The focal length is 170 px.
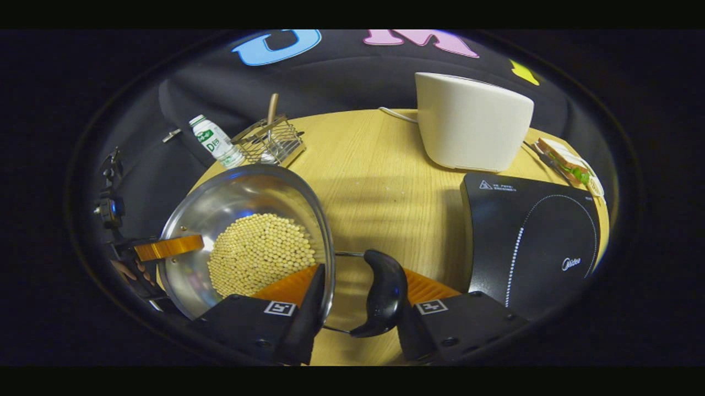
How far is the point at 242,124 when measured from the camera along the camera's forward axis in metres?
0.542

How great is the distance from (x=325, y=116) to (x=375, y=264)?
20.15 inches

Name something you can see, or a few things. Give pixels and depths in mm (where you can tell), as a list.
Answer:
- wooden table [379,176]: 233 mm
- cooktop [540,236]
- pot [242,192]: 190 mm

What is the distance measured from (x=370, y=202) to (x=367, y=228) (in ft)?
0.131

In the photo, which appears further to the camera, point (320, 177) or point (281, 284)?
point (320, 177)

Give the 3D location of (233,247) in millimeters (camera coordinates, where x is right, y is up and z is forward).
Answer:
(-170, -59, 182)

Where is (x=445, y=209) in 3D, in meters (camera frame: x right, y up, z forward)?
(0.113, 0.002, 0.180)

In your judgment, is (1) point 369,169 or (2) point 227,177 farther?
(1) point 369,169

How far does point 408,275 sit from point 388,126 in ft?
1.115

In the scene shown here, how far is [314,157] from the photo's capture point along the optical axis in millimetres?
300

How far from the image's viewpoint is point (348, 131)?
33.5 centimetres

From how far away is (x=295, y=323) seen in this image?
5.6 cm

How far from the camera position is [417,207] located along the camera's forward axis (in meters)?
0.191

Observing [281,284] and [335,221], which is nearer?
[281,284]

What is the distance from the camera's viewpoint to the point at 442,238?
0.162 meters

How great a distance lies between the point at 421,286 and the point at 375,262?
1.60 inches

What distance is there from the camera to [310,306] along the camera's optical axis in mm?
77

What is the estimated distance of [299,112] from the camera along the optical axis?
521 mm
